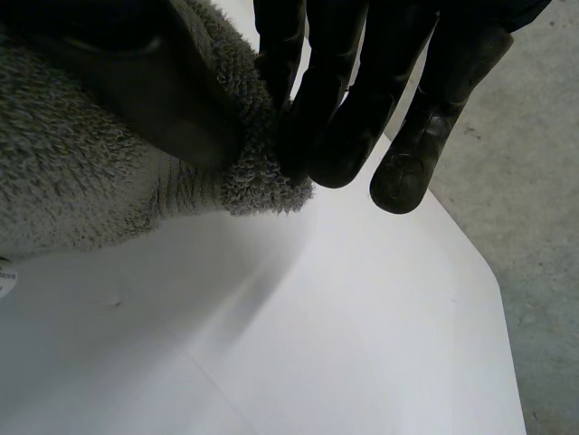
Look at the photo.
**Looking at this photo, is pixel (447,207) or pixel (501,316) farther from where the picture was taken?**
pixel (447,207)

